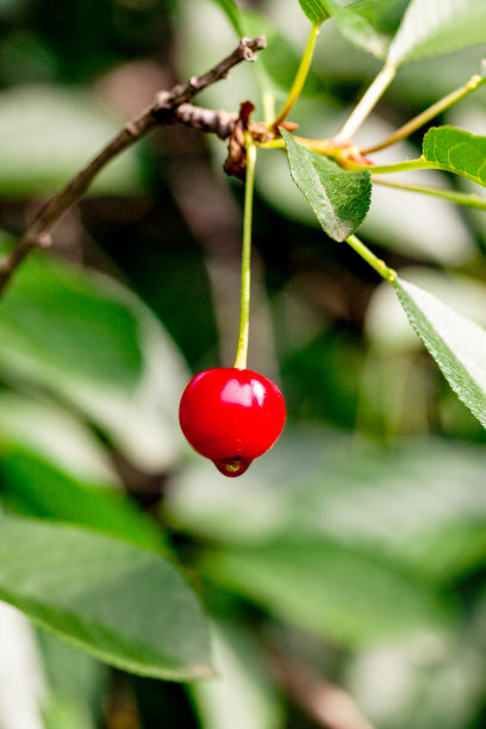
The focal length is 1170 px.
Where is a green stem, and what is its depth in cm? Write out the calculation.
Location: (247, 257)
Edges: (242, 367), (249, 136)
Size in the image = sqrt((249 - 242)^2 + (367 - 136)^2) = 231 px
Actual size ≈ 3.9 cm
Depth = focal length * actual size / size in the image = 1170 * 3.9 / 231 = 19.8 cm
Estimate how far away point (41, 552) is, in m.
0.23
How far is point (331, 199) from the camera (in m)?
0.18
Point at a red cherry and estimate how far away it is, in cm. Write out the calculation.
Location: (231, 417)
Edges: (193, 378), (265, 450)
Size in the image = sqrt((265 - 193)^2 + (450 - 378)^2) = 102 px
Actual size ≈ 1.7 cm
Depth = focal length * actual size / size in the image = 1170 * 1.7 / 102 = 19.5 cm
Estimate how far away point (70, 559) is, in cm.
23.3
